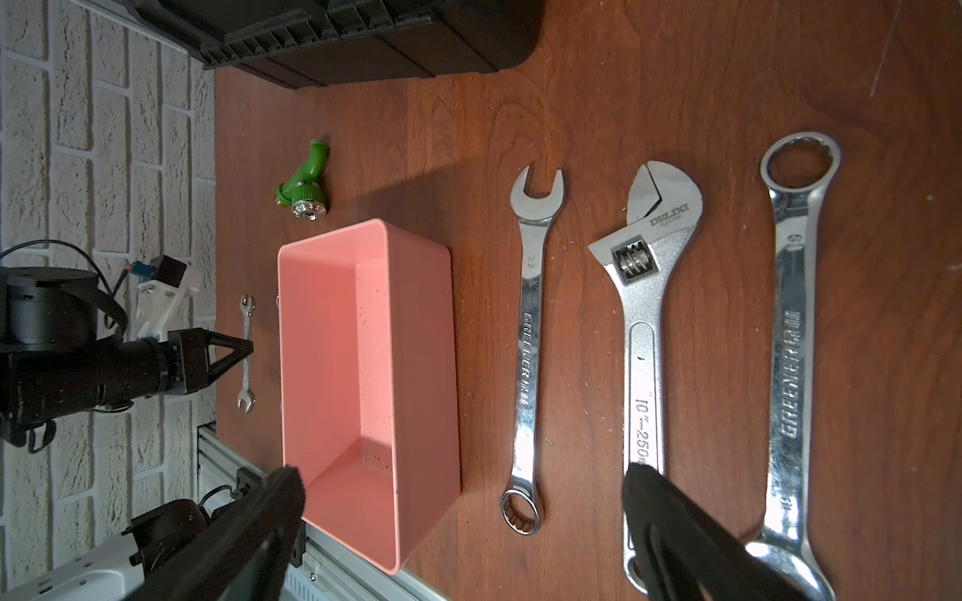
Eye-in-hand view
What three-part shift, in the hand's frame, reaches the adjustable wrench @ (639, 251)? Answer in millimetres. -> Right: 100 mm / up: 21 mm / forward: 131 mm.
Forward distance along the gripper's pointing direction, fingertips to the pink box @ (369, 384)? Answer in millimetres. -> Around 226 mm.
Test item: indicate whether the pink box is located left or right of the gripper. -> Left.
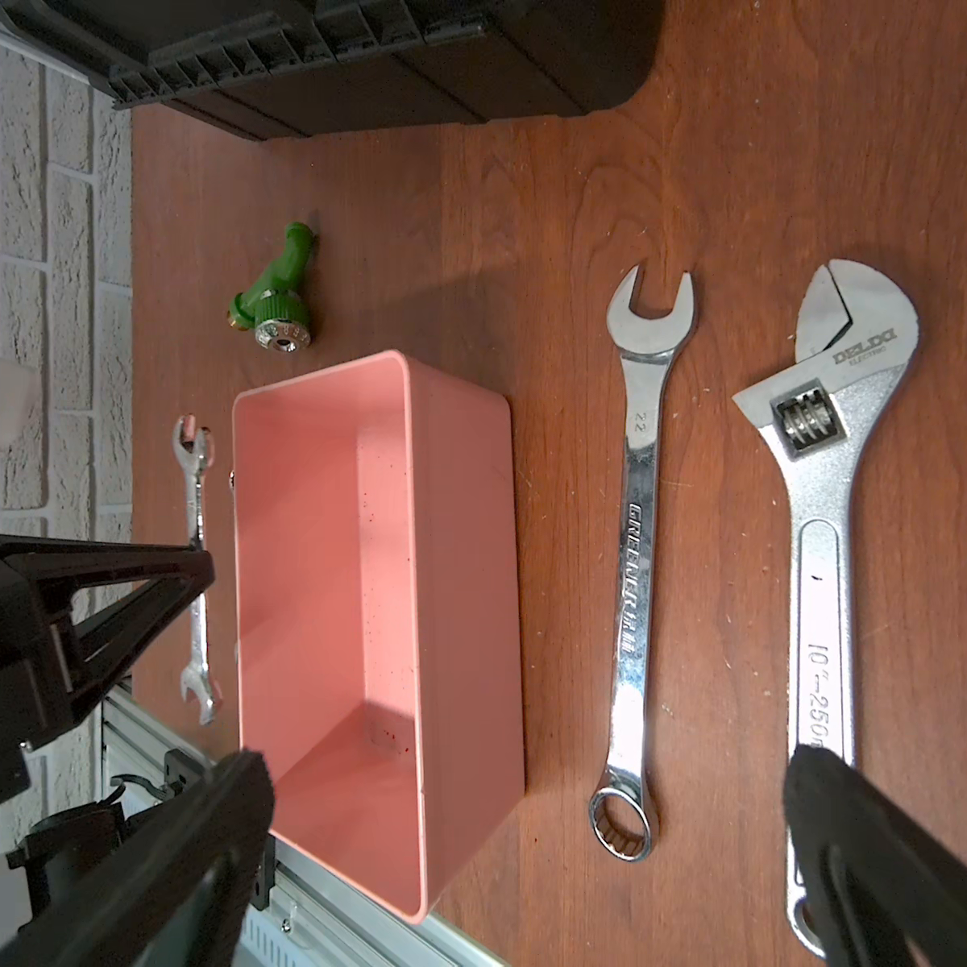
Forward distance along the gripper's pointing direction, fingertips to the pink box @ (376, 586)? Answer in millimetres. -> Around 236 mm.
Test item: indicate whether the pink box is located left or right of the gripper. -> Left.
